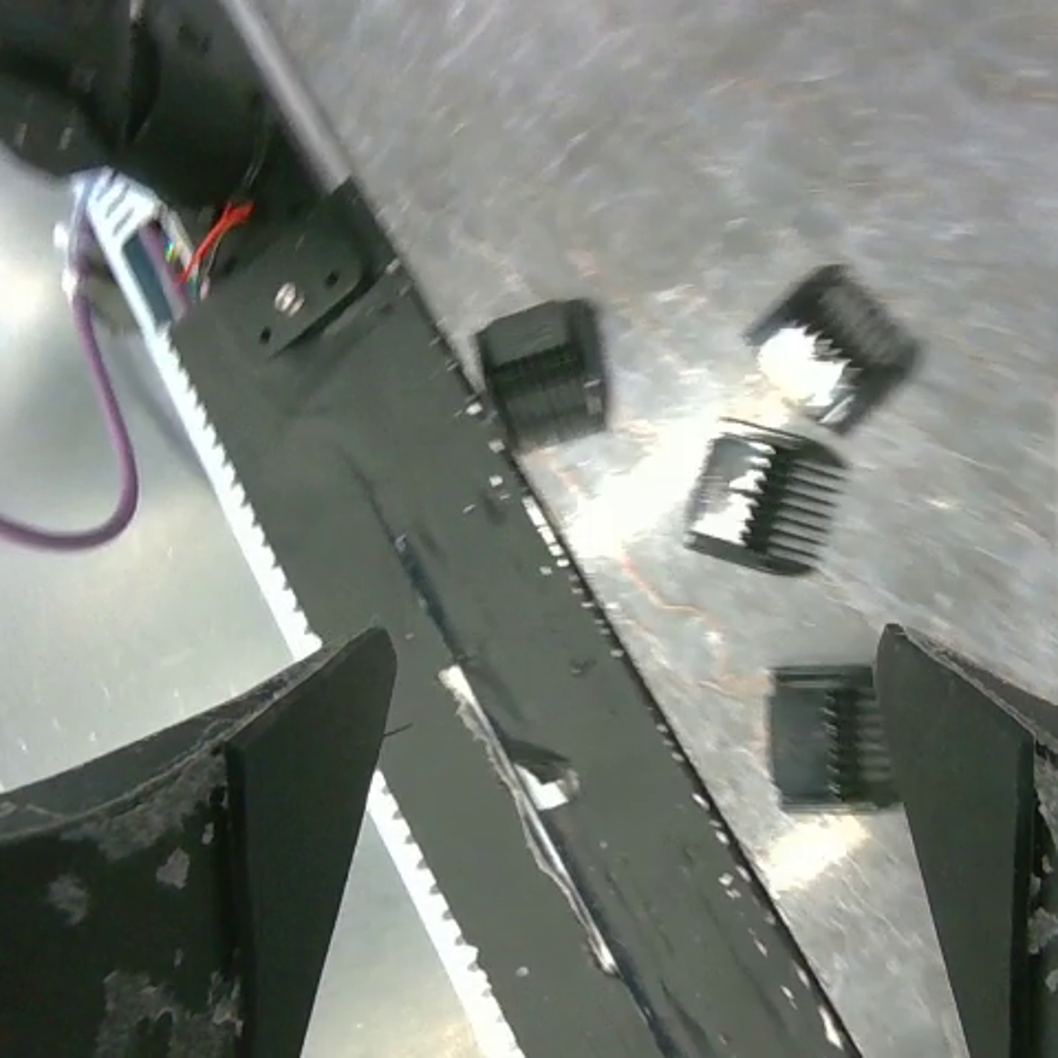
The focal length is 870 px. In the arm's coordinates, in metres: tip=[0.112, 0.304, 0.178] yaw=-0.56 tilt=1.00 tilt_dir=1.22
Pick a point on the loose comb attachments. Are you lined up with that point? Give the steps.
Loose comb attachments: pixel (765, 497)
Where the gripper would land, going straight down: (781, 633)
Offset right in the image ≈ -0.003 m
Offset up in the image ≈ 0.048 m
Image right, in the arm's axes = (cos(yaw), sin(yaw)) = (cos(-0.56), sin(-0.56)) = (0.847, -0.531)
Image up, in the arm's axes = (-sin(yaw), cos(yaw)) = (0.531, 0.847)
Move = offset right × image right + offset up × image up = -0.003 × (0.847, -0.531) + 0.048 × (0.531, 0.847) = (0.023, 0.042) m
Goal = tip + move = (0.112, 0.304) + (0.023, 0.042) = (0.135, 0.346) m
Length of the move = √(0.023² + 0.042²) = 0.048 m
Lined up (within 0.02 m)? 0.048 ≥ 0.02, so no
